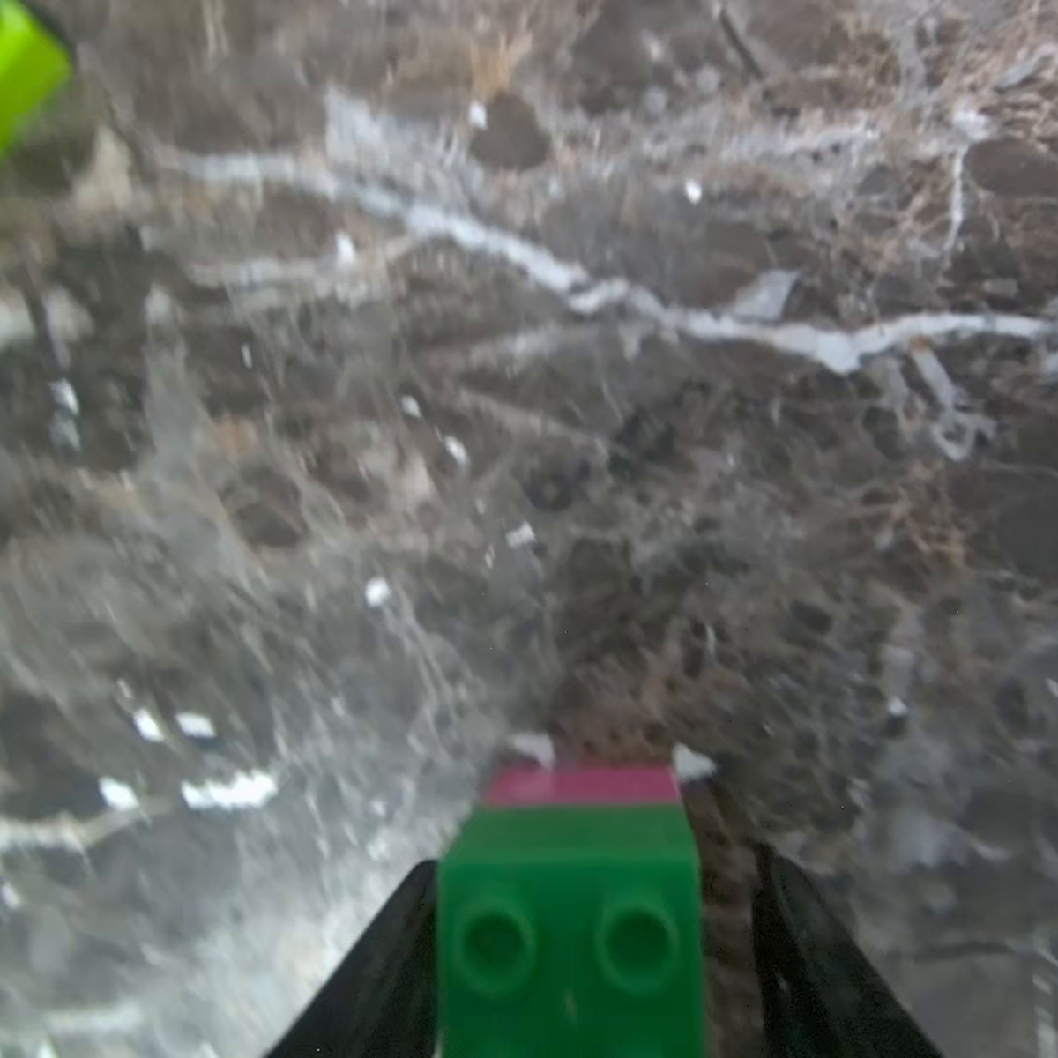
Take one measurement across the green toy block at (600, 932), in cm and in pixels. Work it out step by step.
True size ~ 3.0 cm
Endpoints: (436, 936), (700, 930)
Size in pixels = sqrt((700 - 436)**2 + (936 - 930)**2) = 264 px
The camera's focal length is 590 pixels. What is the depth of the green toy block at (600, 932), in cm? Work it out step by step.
Distance from the camera = focal length * true size / size in pixels = 590 * 3.0 / 264 = 6.7 cm
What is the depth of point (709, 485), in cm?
11.2
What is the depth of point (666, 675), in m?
0.110
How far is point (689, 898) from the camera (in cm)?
6.8
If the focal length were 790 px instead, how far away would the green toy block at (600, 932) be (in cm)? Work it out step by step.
Distance from the camera = focal length * true size / size in pixels = 790 * 3.0 / 264 = 9.0 cm
